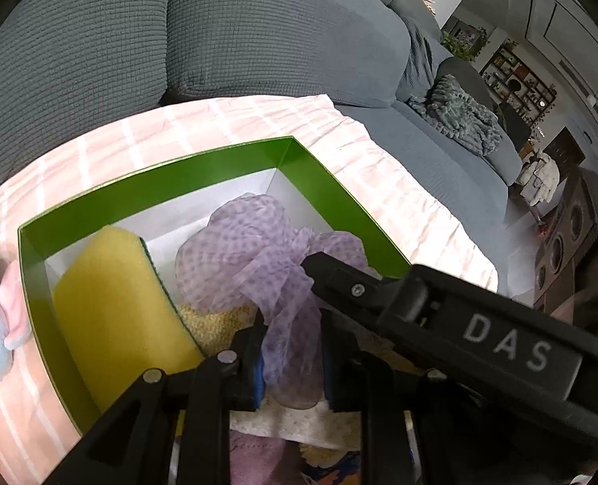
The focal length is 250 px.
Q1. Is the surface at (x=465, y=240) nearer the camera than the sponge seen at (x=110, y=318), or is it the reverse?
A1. For the surface at (x=465, y=240) versus the sponge seen at (x=110, y=318), closer to the camera is the sponge seen at (x=110, y=318).

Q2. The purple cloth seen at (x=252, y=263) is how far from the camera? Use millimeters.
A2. The estimated depth of the purple cloth seen at (x=252, y=263) from the camera is 99 millimeters.

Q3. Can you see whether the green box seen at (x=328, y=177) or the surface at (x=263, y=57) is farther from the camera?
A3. Depth comparison of the green box seen at (x=328, y=177) and the surface at (x=263, y=57): the farther is the surface at (x=263, y=57).

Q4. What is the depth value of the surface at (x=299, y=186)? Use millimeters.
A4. The photo places the surface at (x=299, y=186) at a depth of 196 millimeters.

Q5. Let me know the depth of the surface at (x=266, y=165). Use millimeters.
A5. Seen from the camera, the surface at (x=266, y=165) lies at a depth of 189 millimeters.

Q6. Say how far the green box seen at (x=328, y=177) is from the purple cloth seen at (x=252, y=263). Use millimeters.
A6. distance from the green box seen at (x=328, y=177) to the purple cloth seen at (x=252, y=263) is roughly 103 millimeters

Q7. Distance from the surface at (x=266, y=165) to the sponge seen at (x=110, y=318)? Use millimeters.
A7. As the crow flies, the sponge seen at (x=110, y=318) to the surface at (x=266, y=165) is 155 millimeters.

